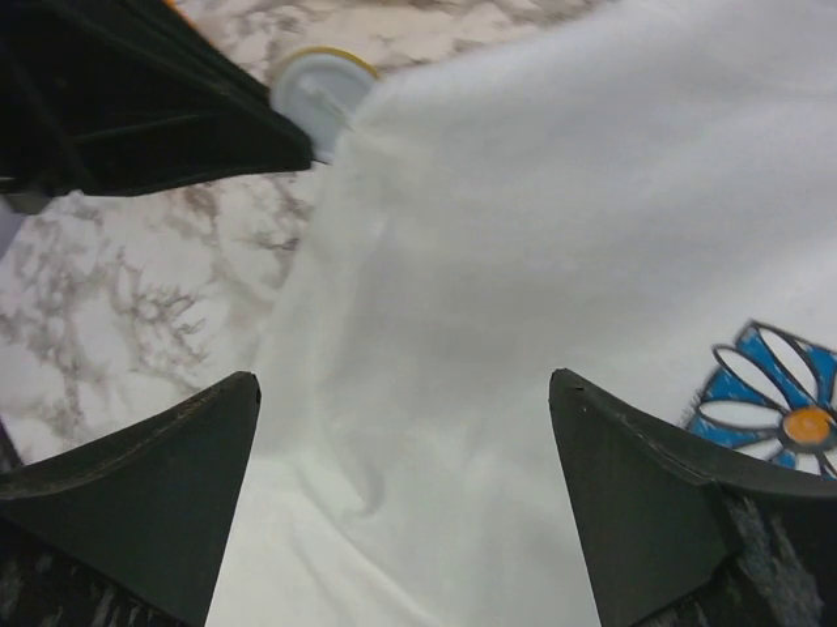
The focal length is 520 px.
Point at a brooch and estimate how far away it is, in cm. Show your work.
Location: (318, 85)
Opposite edges: (295, 124), (340, 50)
Span in the image = sqrt((340 - 295)^2 + (124 - 50)^2) = 87 px
Physical span: about 3.0 cm
Distance from the camera = focal length * physical span / span in the image = 520 * 3.0 / 87 = 17.9 cm
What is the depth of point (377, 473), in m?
0.292
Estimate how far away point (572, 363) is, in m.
0.258
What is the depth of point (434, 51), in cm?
37.4
